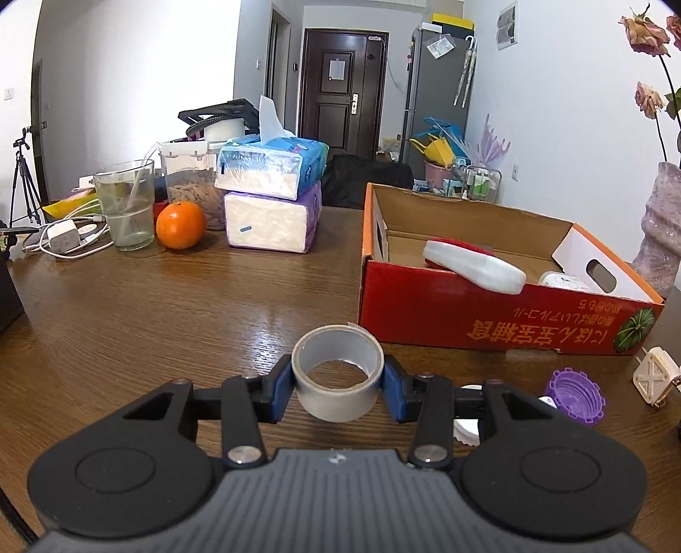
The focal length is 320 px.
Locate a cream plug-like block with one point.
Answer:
[656,374]

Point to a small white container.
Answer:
(564, 282)

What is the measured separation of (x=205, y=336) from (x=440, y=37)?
303.8 cm

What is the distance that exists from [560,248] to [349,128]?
430.7cm

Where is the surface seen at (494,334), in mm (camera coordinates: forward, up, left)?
(229, -40, -123)

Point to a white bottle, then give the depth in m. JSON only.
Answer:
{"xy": [475, 267], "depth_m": 0.159}

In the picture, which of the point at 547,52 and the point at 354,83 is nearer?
the point at 547,52

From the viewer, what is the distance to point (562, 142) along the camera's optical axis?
3.481 ft

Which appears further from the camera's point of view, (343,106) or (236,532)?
(343,106)

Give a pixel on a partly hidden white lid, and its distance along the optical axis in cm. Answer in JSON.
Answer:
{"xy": [466, 429], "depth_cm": 16.1}

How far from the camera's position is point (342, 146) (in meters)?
4.279

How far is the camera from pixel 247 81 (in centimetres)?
232.3

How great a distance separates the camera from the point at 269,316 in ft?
0.864

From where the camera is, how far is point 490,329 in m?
0.226

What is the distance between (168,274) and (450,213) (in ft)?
1.173

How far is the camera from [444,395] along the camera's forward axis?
0.088 m

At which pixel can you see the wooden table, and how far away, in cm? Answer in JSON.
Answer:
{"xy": [170, 314], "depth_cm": 25.1}

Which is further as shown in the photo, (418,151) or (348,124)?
(348,124)

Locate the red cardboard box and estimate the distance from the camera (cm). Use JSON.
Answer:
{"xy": [490, 323], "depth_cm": 22.3}

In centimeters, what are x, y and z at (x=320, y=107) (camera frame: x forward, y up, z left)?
(400.5, 248.6, 26.4)

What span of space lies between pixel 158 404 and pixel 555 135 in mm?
1647

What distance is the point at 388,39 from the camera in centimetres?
337.3

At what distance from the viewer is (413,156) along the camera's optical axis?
2.685 m
